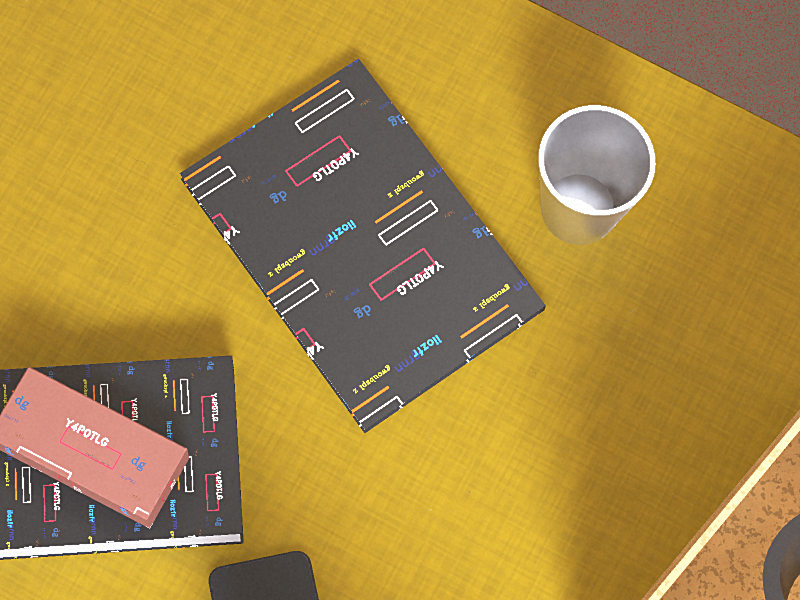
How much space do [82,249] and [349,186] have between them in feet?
0.62

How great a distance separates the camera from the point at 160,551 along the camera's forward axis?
143.3 centimetres

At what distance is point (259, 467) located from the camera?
4.766 feet

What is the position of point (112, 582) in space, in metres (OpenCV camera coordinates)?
(-0.188, 0.185, 1.426)

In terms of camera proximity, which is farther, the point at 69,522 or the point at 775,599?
the point at 69,522

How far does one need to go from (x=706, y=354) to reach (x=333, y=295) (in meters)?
0.26

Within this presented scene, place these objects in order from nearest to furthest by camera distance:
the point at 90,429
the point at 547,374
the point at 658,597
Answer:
the point at 658,597
the point at 90,429
the point at 547,374

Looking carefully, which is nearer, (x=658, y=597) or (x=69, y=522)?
(x=658, y=597)

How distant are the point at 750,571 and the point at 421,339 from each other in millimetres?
268

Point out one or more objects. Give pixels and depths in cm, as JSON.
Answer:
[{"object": "cup", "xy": [592, 172], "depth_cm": 151.3}, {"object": "box", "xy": [90, 447], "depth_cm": 138.5}]

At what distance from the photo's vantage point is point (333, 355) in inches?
57.67

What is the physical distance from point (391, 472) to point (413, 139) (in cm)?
23.4

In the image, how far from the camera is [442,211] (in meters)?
1.50

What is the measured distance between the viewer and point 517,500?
145.4cm

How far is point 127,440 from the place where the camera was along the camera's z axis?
138.7 centimetres

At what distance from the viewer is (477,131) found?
1529 millimetres

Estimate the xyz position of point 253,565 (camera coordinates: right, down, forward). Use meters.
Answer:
(-0.096, 0.174, 1.425)

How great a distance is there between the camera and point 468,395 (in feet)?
4.83
